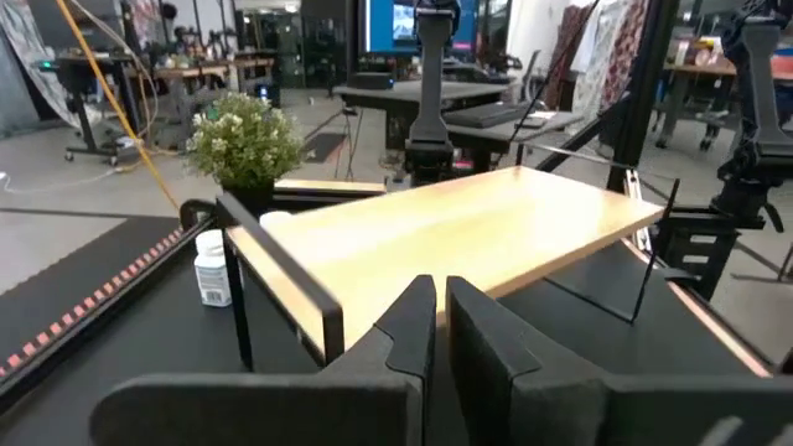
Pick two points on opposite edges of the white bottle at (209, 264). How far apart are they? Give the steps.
Real span ≈ 9.2 cm
Endpoints: (205, 232), (216, 306)
Span in pixels = √((216 - 205)² + (306 - 232)²) = 75 px
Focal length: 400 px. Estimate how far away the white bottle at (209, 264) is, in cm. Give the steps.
Depth = focal length × real span / span in pixels = 400 × 9.2 / 75 = 49.1 cm
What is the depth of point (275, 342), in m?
0.438
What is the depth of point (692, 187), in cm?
310.2
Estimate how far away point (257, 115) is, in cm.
61.8
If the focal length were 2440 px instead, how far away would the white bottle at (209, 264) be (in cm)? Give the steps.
Depth = focal length × real span / span in pixels = 2440 × 9.2 / 75 = 299.3 cm
